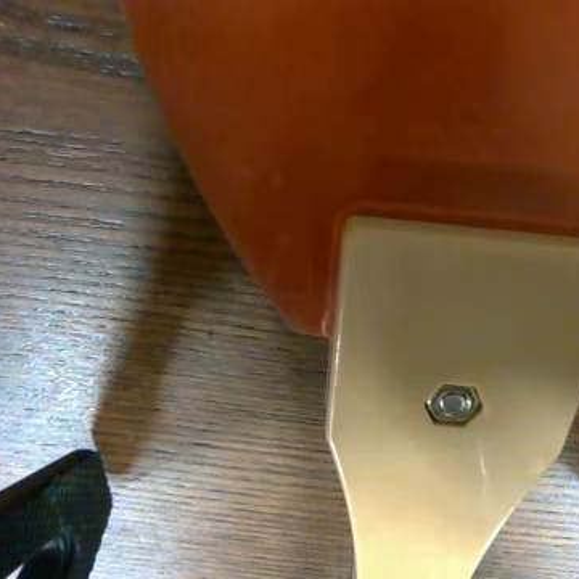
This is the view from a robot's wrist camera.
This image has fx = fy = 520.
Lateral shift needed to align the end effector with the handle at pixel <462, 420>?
Right by 0.6 in.
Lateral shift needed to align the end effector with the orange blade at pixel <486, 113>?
Right by 0.6 in.
